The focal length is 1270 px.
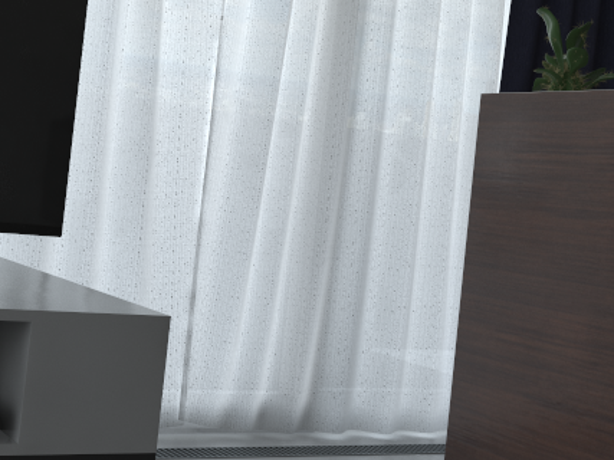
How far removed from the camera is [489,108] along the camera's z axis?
9.60 ft

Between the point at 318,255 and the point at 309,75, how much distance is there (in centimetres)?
51

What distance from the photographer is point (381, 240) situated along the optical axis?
3751 millimetres

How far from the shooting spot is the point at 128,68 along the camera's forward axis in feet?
10.9

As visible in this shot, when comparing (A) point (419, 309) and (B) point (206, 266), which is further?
(A) point (419, 309)

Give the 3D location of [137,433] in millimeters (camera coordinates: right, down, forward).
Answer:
(-228, 273, 1750)

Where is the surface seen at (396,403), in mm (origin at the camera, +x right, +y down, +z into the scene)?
(263, 507, 3756)

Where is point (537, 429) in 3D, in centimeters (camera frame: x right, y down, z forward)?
(49, 42, 270)

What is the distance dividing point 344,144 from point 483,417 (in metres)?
1.04

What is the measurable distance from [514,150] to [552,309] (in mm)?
386

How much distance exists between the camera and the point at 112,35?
3269 millimetres

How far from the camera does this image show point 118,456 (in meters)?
1.74

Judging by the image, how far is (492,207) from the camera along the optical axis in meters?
2.89

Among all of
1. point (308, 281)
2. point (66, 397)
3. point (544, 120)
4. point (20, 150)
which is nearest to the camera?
point (66, 397)

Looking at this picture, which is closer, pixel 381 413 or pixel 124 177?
pixel 124 177

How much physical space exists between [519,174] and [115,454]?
4.48 ft

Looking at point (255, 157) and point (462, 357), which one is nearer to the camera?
point (462, 357)

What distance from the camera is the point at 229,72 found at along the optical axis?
3447 mm

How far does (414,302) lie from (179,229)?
0.81 m

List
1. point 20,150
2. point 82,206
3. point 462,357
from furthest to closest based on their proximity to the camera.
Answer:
point 82,206
point 462,357
point 20,150

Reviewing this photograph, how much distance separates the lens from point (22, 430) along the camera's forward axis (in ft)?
5.49

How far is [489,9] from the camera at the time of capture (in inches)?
150

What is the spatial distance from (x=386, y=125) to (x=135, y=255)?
875 millimetres
